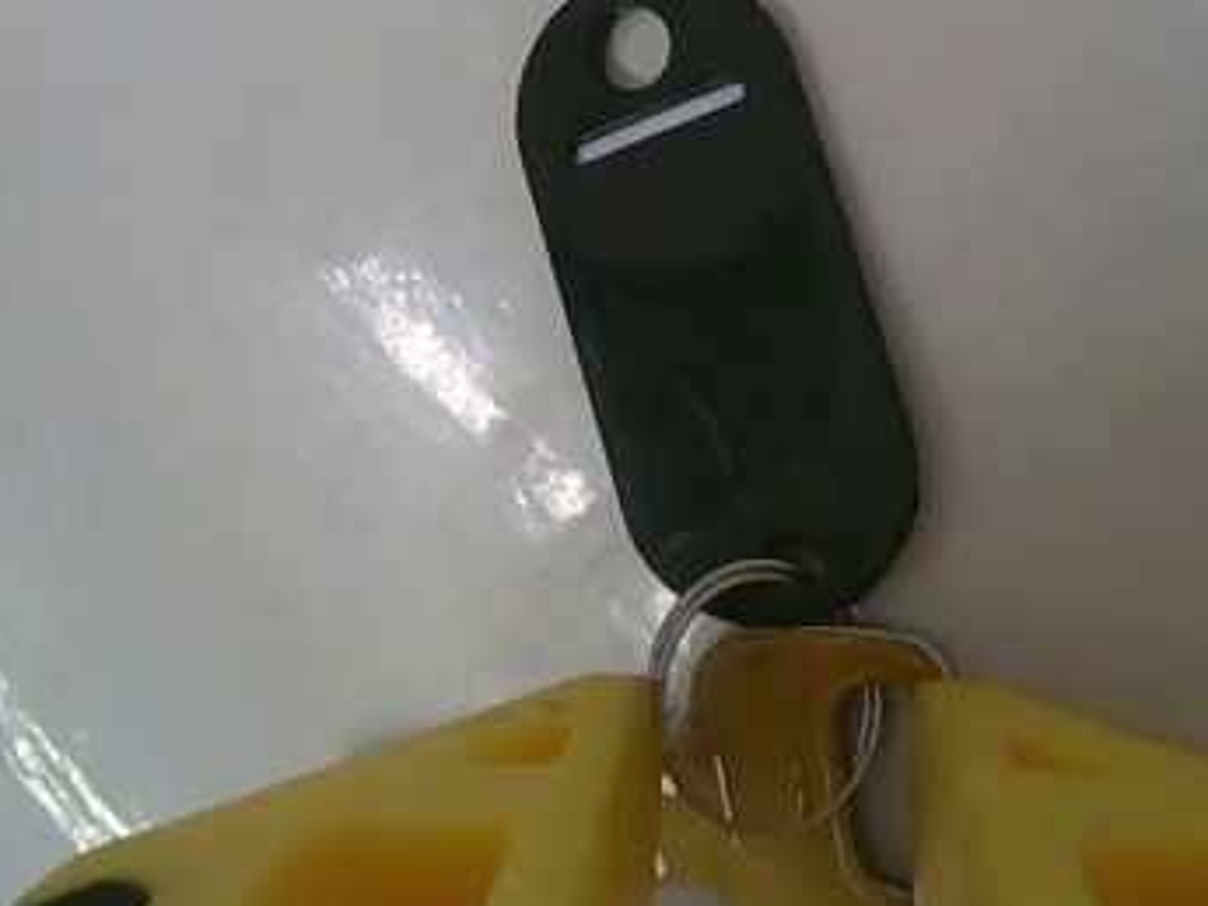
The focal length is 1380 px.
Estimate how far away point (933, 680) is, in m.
0.093
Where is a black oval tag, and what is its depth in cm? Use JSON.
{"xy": [719, 306], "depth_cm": 9.9}
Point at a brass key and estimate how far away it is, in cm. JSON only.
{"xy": [810, 771], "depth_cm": 9.6}
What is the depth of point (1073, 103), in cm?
9.3
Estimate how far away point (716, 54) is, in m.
0.100
